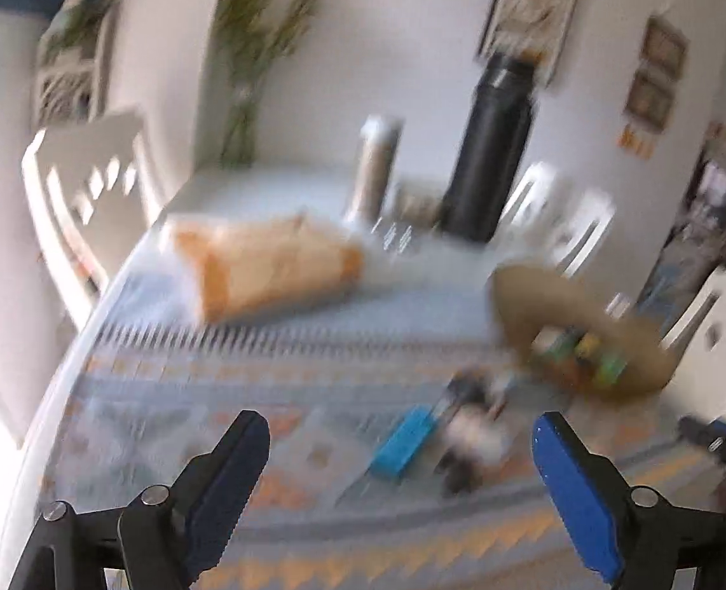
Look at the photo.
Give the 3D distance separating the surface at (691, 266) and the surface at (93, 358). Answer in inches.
189.4 in
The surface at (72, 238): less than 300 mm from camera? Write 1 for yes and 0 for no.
0
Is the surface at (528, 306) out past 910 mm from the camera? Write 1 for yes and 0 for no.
0
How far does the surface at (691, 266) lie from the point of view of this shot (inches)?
124.8 in
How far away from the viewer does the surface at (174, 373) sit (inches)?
12.6 in
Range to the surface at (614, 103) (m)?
1.052 m
